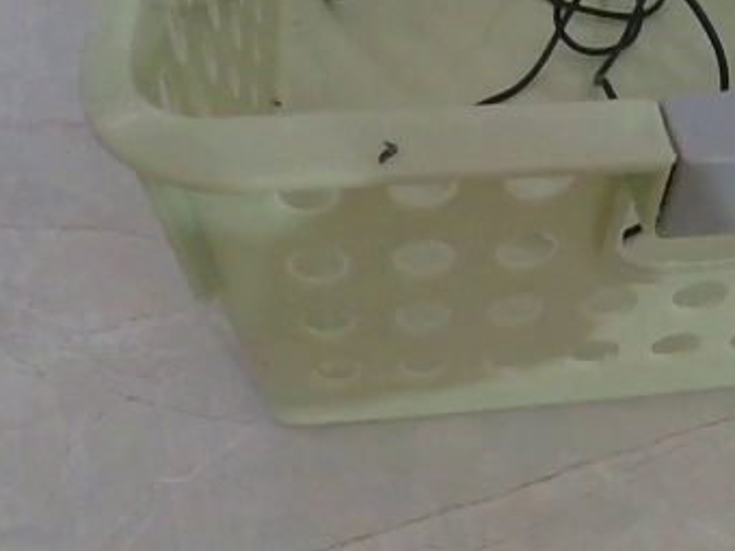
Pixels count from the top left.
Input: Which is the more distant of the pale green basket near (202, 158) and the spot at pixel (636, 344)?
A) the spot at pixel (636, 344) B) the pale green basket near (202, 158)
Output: A) the spot at pixel (636, 344)
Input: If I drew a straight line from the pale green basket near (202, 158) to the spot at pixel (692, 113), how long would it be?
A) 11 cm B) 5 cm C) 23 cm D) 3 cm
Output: B) 5 cm
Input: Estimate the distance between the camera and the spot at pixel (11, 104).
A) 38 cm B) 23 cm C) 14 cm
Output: B) 23 cm
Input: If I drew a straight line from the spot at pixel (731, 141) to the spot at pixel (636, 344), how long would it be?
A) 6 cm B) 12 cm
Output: A) 6 cm
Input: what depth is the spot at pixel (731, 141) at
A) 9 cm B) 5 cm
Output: A) 9 cm
